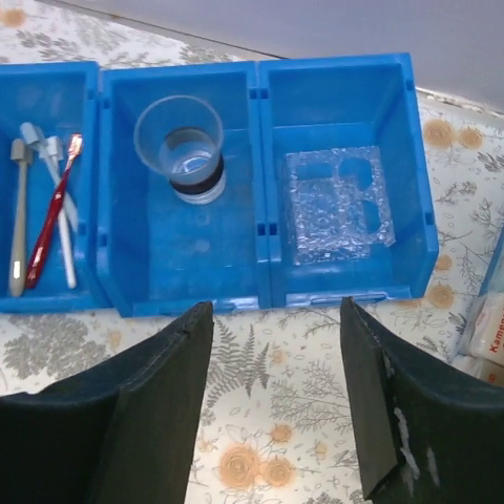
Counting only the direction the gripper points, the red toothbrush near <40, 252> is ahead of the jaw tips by 21.6 cm.
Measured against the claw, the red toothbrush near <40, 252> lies left.
